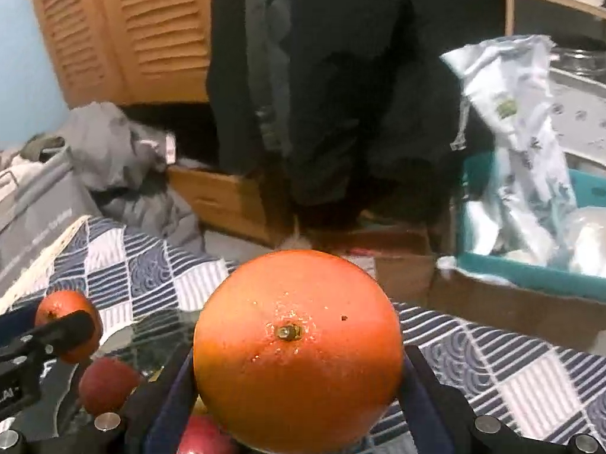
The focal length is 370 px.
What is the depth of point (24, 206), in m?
0.504
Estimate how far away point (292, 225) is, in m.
1.016
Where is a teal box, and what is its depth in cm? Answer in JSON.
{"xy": [593, 192], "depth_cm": 53.1}
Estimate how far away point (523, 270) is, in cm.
43.4
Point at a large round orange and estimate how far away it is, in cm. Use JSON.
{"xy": [297, 341], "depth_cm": 9.5}
